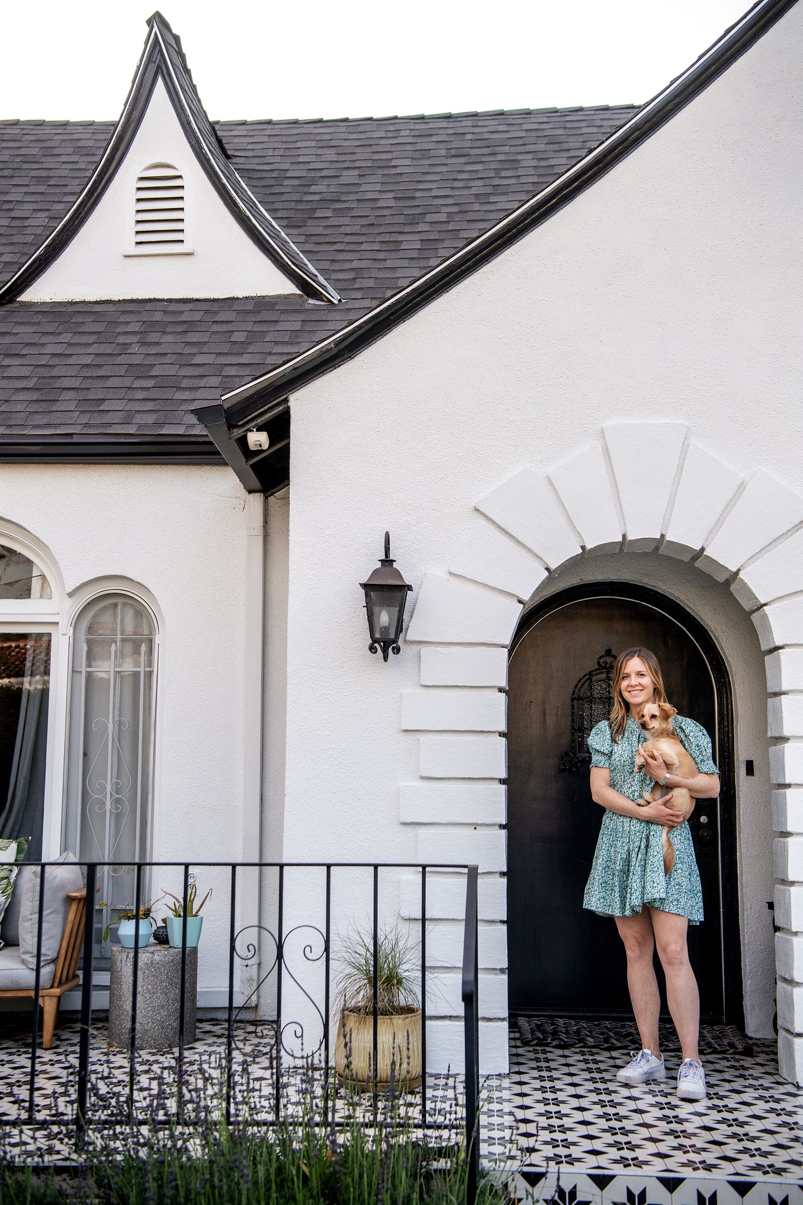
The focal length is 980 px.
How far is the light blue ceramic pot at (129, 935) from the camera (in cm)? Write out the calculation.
Edges: (117, 933), (152, 933)
Actual span ≈ 17.6 cm
Span in the image = 152 - 117 = 35 px
Depth = focal length · actual span / span in the image = 980 · 17.6 / 35 = 492.8 cm
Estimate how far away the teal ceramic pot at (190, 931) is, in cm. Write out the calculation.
Edges: (165, 920), (203, 920)
Actual span ≈ 19.1 cm
Span in the image = 203 - 165 = 38 px
Depth = focal length · actual span / span in the image = 980 · 19.1 / 38 = 492.6 cm
